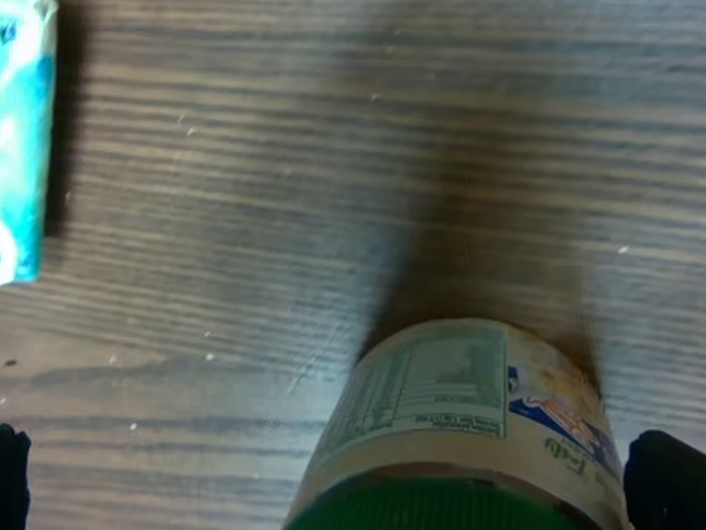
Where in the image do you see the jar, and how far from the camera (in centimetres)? (466, 419), 10.5 centimetres
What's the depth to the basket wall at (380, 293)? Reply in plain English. I'd need a view that shows the basket wall, and this one doesn't.
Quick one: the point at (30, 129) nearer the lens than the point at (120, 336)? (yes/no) yes
